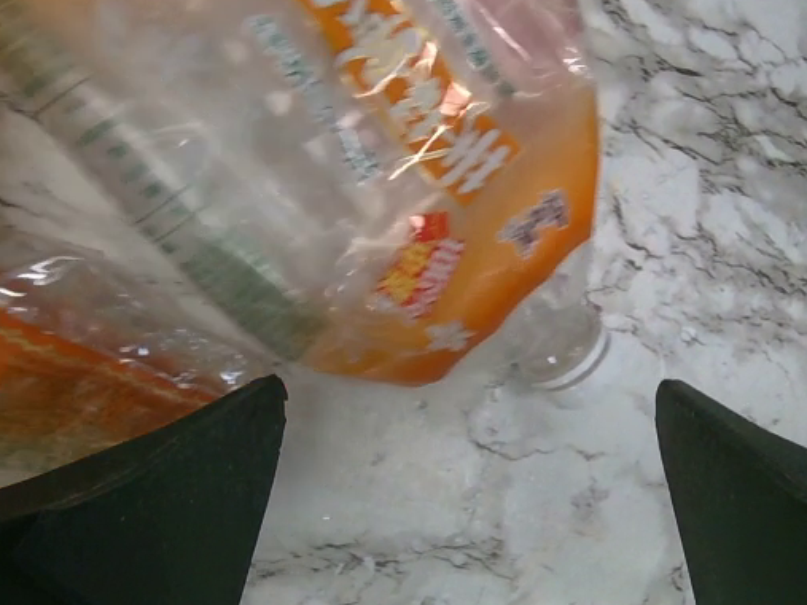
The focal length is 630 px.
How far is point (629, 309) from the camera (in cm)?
23.1
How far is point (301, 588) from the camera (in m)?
0.193
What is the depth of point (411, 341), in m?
0.149
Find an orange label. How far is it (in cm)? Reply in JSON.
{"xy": [387, 56], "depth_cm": 13.6}
